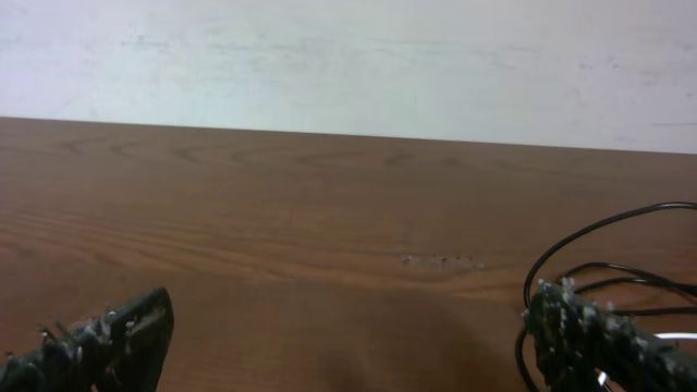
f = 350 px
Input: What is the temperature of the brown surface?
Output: The photo cannot show that.
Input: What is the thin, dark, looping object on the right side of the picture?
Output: It is a black cable.
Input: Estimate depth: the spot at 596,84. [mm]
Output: 522
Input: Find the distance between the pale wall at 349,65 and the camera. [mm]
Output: 548
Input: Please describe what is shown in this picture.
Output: The picture shows a brown wood-grain surface bordered by a pale, scuffed area at the top, with a looped black cable on the right and two dark, worn gripper fingers at the lower edges.
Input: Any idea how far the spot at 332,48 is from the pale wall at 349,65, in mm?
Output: 36
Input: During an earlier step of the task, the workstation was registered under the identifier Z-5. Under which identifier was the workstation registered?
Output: The workstation was registered under the identifier Z-5.
